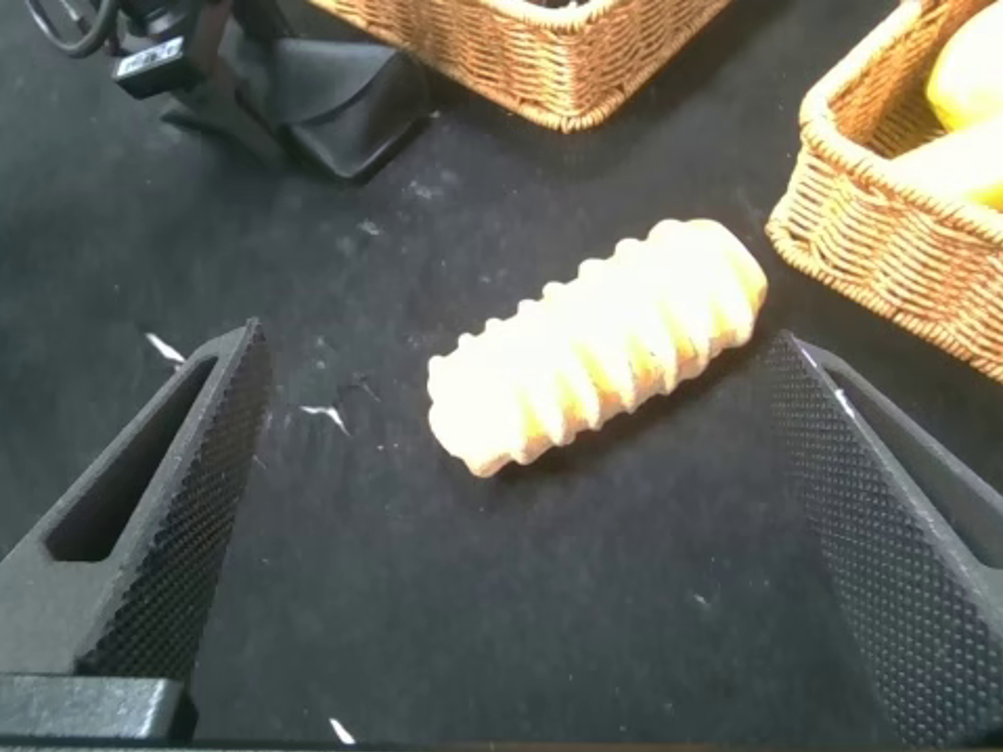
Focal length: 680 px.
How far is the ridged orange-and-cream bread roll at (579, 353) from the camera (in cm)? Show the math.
Actual size: about 14.6 cm
Endpoints: (434, 434), (750, 258)
Size in pixels = sqrt((750 - 434)^2 + (434 - 258)^2) = 362 px
Depth = focal length * actual size / size in pixels = 680 * 14.6 / 362 = 27.4 cm
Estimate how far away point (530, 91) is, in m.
0.36
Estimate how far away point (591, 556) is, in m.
0.26
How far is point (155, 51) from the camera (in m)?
0.31
